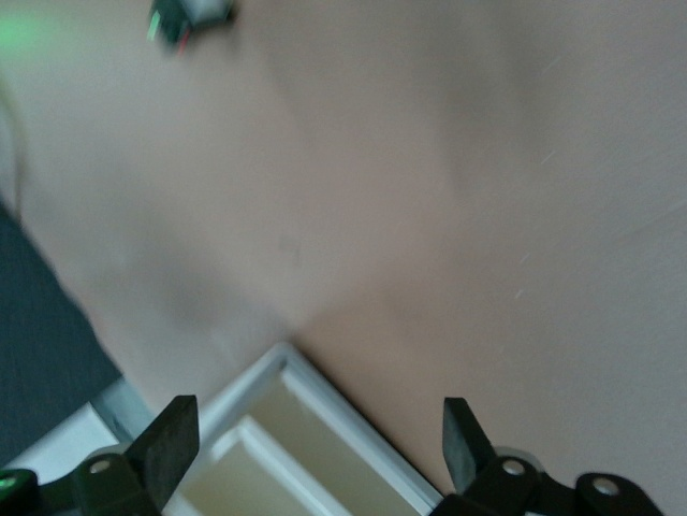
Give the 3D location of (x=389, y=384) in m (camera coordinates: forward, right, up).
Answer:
(0.358, 0.036, -0.105)

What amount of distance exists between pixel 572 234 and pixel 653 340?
0.244ft

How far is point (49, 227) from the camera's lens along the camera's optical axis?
54.9 centimetres

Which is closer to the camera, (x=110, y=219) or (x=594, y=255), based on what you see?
(x=594, y=255)

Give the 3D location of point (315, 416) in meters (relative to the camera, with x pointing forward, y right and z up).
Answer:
(0.381, -0.029, -0.141)

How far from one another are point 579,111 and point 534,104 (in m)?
0.020

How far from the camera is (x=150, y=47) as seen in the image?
301 mm

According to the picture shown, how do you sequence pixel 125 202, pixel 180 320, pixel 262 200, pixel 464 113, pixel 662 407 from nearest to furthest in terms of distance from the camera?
pixel 464 113 < pixel 662 407 < pixel 262 200 < pixel 125 202 < pixel 180 320

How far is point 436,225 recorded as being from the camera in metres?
0.257

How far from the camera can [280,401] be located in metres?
0.366

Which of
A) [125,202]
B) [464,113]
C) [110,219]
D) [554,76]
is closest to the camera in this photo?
[554,76]

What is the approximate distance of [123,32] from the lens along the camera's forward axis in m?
0.307

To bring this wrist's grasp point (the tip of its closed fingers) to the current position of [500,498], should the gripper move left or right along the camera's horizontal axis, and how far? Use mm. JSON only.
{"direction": "right", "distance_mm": 44}

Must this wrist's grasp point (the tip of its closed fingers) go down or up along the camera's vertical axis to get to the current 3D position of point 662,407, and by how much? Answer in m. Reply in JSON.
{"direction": "down", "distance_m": 0.023}

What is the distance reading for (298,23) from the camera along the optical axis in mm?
235

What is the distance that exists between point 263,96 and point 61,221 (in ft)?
1.311

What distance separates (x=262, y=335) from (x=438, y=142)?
272 mm

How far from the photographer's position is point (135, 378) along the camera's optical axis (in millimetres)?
677

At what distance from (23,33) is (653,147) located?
488 millimetres

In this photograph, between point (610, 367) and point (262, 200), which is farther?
point (262, 200)

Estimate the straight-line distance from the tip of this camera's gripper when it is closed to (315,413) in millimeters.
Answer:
233

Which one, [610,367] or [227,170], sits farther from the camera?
[227,170]

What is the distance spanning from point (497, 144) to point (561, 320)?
0.112 metres

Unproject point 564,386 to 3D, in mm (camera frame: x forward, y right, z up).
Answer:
(268, 141, -80)

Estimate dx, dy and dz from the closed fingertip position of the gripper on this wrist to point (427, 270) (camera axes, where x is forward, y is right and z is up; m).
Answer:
(0.113, 0.064, 0.057)

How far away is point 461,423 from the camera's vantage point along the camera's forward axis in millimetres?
130

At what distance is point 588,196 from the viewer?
205mm
